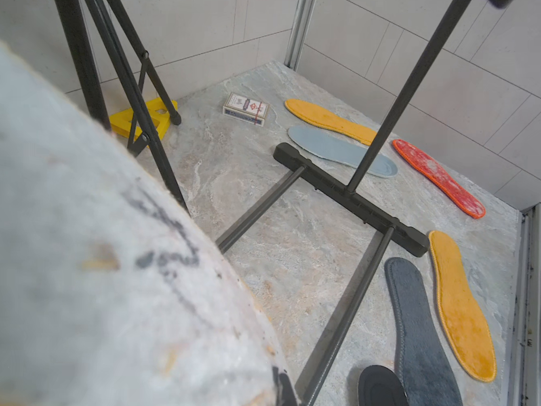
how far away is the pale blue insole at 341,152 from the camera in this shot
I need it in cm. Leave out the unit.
60.2
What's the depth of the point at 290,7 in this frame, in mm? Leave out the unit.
759
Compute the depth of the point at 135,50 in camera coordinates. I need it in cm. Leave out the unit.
38.0
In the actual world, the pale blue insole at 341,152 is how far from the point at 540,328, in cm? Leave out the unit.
44.1
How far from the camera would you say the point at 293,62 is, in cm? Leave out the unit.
87.0
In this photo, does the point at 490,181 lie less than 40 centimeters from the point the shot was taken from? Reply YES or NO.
NO
